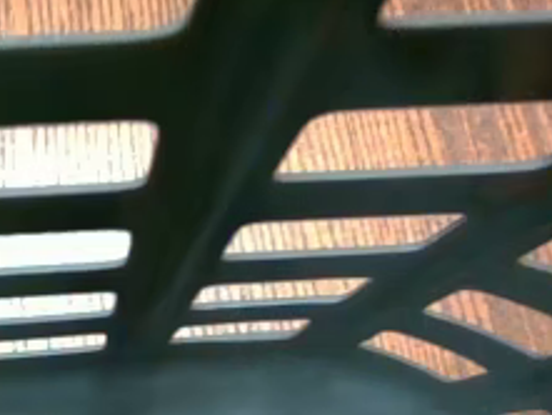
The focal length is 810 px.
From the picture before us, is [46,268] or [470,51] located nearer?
[470,51]

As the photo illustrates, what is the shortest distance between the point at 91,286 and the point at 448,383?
7.3cm

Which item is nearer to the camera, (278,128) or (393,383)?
(278,128)

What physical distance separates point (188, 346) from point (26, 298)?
0.038 meters

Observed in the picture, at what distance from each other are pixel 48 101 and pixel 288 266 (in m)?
0.050

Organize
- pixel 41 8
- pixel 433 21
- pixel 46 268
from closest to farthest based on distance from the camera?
pixel 433 21 < pixel 46 268 < pixel 41 8

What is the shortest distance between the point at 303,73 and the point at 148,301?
0.188ft

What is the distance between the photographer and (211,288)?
0.103 m

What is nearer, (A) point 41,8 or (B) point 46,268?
(B) point 46,268

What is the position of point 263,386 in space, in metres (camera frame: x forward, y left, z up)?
(0.147, 0.003, -0.032)

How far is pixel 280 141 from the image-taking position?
0.063 meters

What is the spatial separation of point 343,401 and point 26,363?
0.058 m

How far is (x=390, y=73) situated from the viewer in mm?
55

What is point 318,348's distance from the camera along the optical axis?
0.457 ft

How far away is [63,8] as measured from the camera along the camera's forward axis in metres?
0.195

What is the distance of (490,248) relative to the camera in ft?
0.312

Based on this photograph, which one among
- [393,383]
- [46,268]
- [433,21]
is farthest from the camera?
[393,383]

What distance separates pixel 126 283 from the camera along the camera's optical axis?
9.5cm

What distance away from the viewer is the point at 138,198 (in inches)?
2.76

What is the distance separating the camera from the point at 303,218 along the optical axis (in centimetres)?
8.0

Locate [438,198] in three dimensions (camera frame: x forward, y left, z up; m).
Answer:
(0.079, -0.014, 0.001)

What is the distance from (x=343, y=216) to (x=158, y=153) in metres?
0.025

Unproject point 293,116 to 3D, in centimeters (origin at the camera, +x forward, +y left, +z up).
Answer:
(5.9, -0.1, 0.6)
